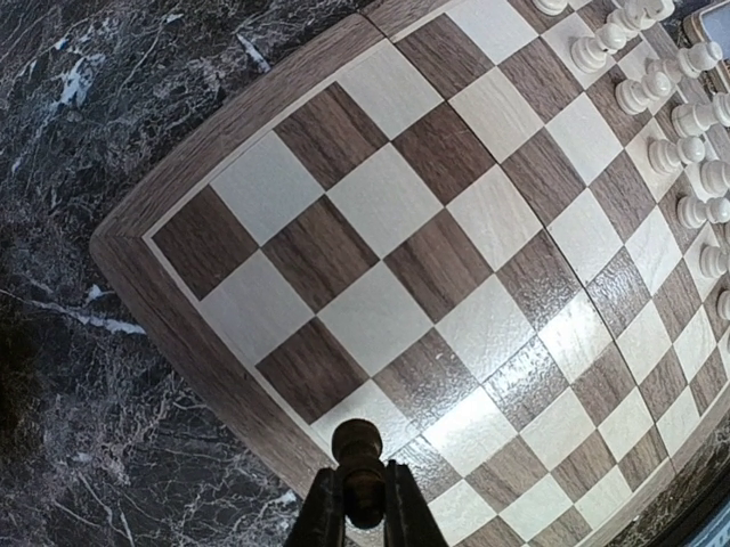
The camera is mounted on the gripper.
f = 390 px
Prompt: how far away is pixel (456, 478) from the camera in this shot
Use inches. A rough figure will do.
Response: 6 in

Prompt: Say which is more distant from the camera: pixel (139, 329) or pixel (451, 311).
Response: pixel (139, 329)

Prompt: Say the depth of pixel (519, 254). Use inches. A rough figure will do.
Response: 5 in

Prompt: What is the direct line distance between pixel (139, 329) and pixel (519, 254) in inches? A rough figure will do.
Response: 7 in

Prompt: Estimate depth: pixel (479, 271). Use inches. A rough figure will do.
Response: 5 in

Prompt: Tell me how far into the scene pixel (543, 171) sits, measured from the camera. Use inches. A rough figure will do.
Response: 5 in

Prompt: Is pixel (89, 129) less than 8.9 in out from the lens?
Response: yes

